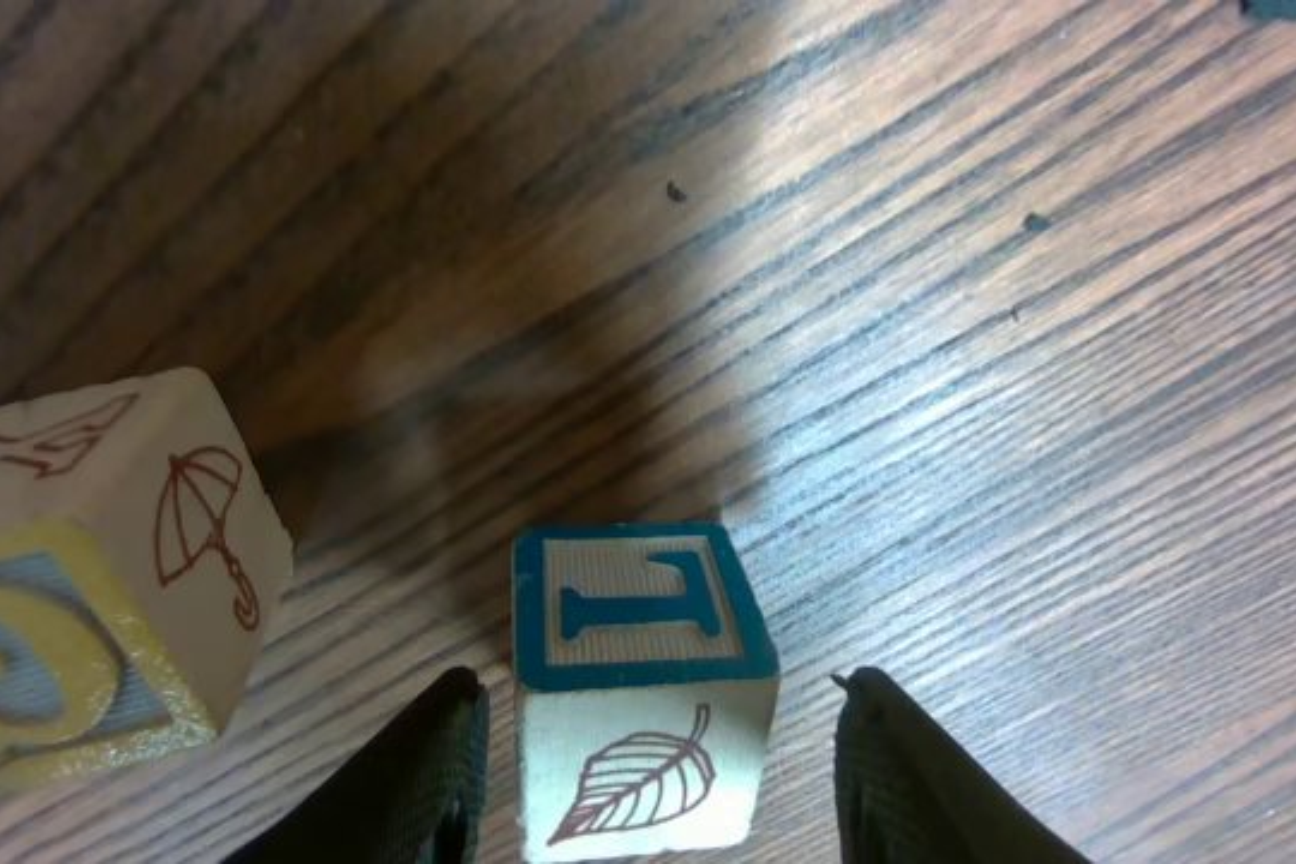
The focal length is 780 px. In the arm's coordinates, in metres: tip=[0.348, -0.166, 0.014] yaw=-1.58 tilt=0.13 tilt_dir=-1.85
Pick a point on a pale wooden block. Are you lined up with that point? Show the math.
Pale wooden block: pixel (85, 543)
Going straight down, the gripper lands at: (643, 709)
Offset right in the picture ≈ -0.049 m
Offset up in the picture ≈ 0.036 m
Picture right, in the arm's axes = (cos(yaw), sin(yaw)) = (cos(-1.58), sin(-1.58)) = (-0.009, -1.000)
Picture up, in the arm's axes = (-sin(yaw), cos(yaw)) = (1.000, -0.009)
Move = offset right * picture right + offset up * picture up = -0.049 * (-0.009, -1.000) + 0.036 * (1.000, -0.009) = (0.036, 0.049) m
Goal = tip + move = (0.348, -0.166) + (0.036, 0.049) = (0.384, -0.117) m
Length of the move = sqrt(0.036^2 + 0.049^2) = 0.061 m
Lined up (within 0.02 m)? 0.061 >= 0.02, so no
